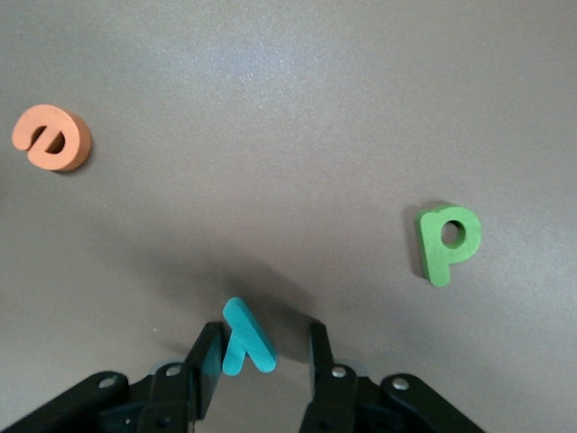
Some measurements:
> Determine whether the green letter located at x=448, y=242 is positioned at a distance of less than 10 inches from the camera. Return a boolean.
True
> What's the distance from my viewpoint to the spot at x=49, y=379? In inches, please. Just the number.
6.3
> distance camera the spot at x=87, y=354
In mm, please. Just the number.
159
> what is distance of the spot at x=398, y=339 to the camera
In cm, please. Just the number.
15.8
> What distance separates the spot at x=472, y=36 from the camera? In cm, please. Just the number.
13.9
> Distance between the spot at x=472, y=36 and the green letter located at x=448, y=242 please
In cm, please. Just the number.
8.4
